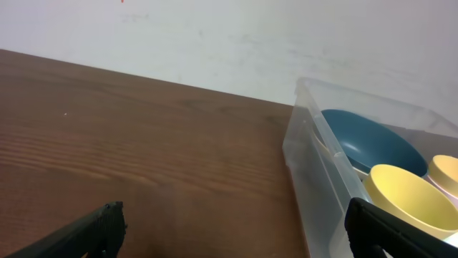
Prompt: How far ahead of the fingertips, along the approach axis, is the yellow bowl located at (442, 174)? Tell me briefly.
Response: Roughly 16.6 centimetres.

Prompt: Looking at this frame, how far are the fingertips from the container located at (326, 182)? Tell me briefly.
Response: Distance is 18.8 centimetres.

Prompt: My fingers vs the yellow bowl located at (442, 174): how far apart, left to right? Tell me briefly.
Response: Close to 26.9 centimetres right.

